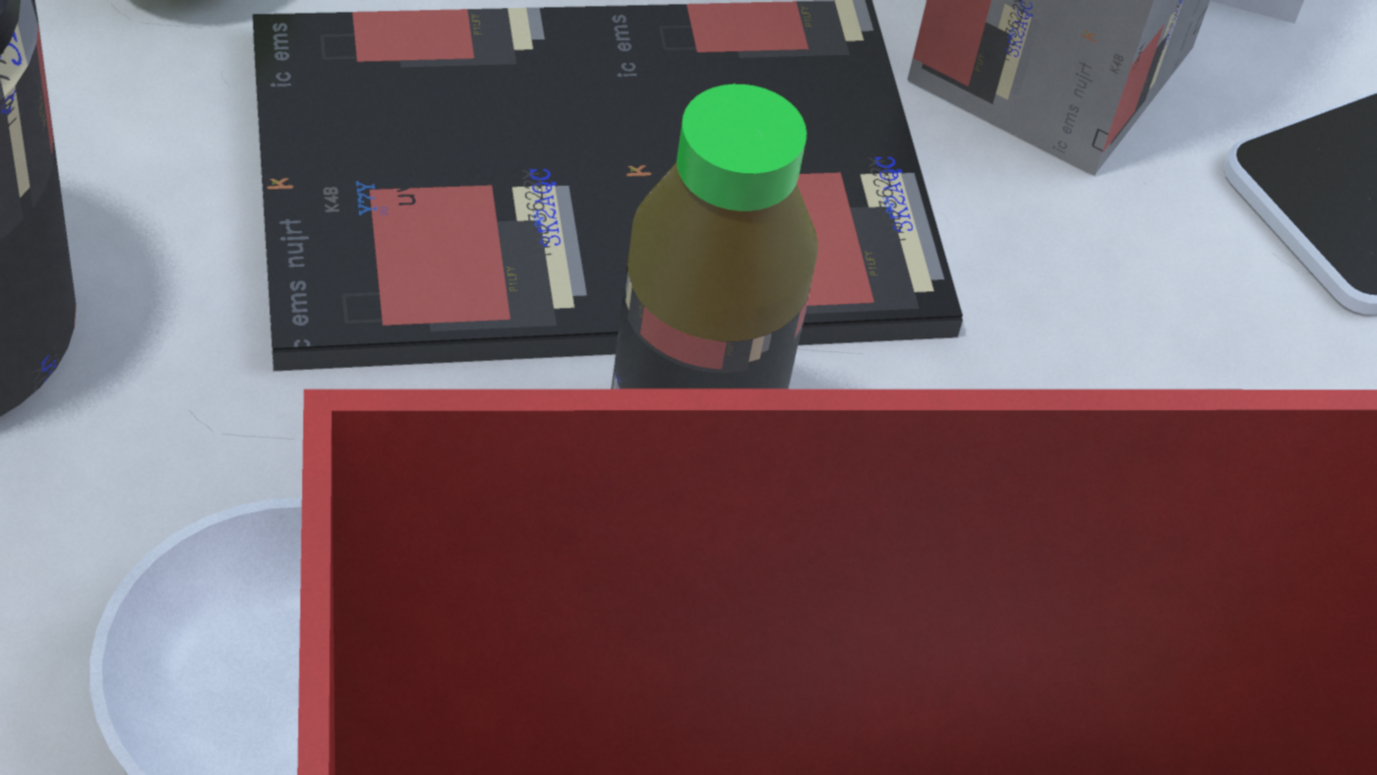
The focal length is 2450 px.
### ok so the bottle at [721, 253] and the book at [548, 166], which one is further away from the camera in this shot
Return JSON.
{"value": "book"}

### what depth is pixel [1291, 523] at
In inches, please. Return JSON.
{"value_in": 17.9}

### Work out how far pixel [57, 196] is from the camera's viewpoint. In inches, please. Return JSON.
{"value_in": 25.3}

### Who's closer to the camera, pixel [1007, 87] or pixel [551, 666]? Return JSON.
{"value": "pixel [551, 666]"}

